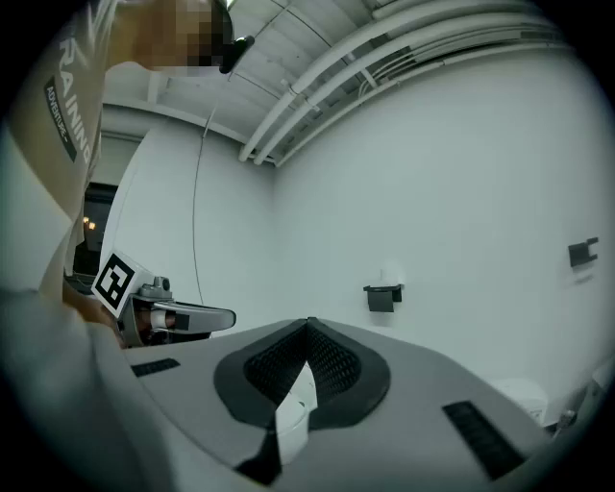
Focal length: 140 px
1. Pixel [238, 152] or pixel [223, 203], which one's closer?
Pixel [223, 203]
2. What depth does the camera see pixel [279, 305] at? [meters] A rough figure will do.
1.4 m
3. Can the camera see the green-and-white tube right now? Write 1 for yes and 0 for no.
0
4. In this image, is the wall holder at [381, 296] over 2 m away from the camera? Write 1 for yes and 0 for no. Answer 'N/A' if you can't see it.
0
